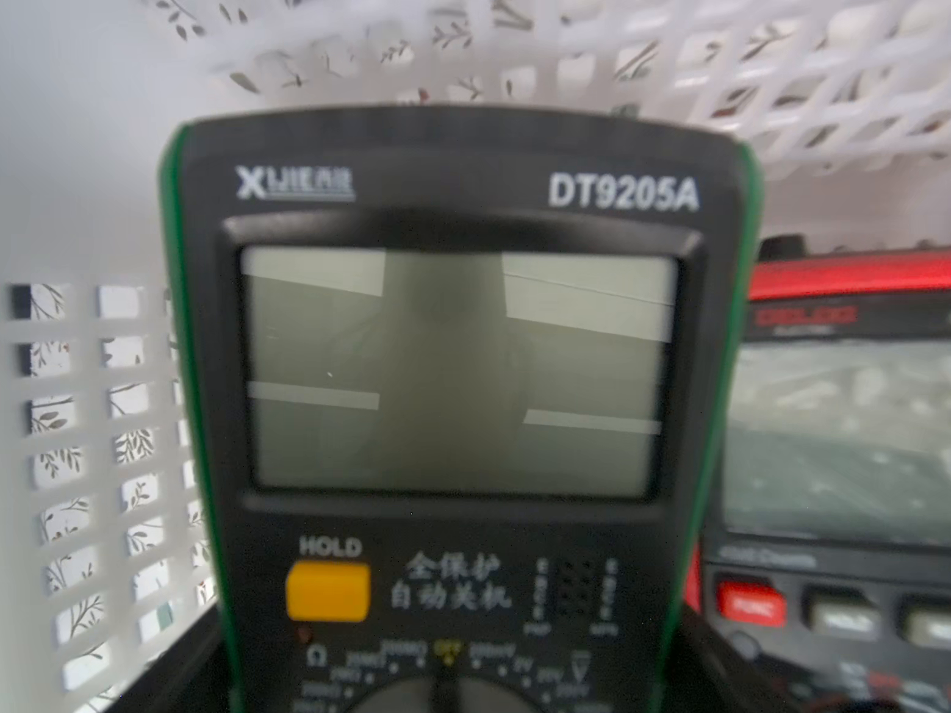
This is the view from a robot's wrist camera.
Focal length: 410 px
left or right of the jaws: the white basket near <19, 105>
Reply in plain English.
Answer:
left
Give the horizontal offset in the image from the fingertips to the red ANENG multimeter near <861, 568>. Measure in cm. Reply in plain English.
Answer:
Something like 8.4cm right.
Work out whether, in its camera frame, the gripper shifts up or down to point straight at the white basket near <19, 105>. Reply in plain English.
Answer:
Up, as the camera sees it.
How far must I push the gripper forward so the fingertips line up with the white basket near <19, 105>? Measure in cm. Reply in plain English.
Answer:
I'd say 1.7cm.
